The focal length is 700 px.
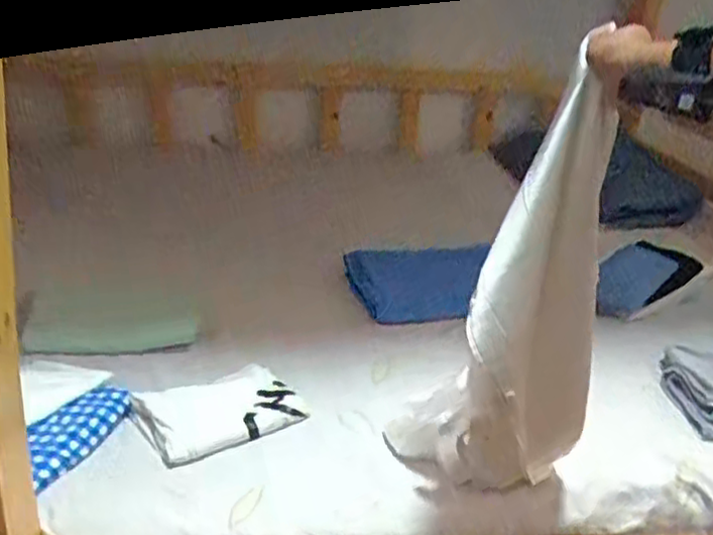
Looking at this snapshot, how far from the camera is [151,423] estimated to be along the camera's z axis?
0.81m

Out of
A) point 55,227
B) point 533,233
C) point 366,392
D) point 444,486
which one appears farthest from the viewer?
point 366,392

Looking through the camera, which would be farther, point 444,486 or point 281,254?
point 281,254

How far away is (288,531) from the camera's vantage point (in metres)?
0.76

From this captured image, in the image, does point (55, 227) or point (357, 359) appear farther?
point (357, 359)

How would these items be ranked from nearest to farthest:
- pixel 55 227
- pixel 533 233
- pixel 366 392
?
pixel 533 233 < pixel 55 227 < pixel 366 392

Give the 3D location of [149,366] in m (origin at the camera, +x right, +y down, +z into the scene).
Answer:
(-0.259, 0.125, 0.883)

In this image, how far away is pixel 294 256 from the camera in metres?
0.99

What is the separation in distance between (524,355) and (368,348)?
12.19 inches

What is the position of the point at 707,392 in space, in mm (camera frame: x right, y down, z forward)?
(465, 165, 928)

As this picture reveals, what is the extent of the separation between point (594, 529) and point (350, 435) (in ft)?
1.00

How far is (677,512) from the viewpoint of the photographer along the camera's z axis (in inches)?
32.07

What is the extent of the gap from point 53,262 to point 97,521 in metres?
0.28

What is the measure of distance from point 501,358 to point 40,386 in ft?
1.71

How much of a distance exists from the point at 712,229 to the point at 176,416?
880 millimetres

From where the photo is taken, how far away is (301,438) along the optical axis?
856mm

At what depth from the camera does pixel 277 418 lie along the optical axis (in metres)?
0.86

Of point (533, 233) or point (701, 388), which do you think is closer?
point (533, 233)

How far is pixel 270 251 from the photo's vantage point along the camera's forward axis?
93.6 cm

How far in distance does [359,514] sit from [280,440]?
0.13 m

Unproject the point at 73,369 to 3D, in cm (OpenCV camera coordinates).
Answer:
(-33.4, 12.1, 83.2)

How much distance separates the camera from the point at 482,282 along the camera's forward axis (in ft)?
2.16

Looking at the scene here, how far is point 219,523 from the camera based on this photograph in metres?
0.75
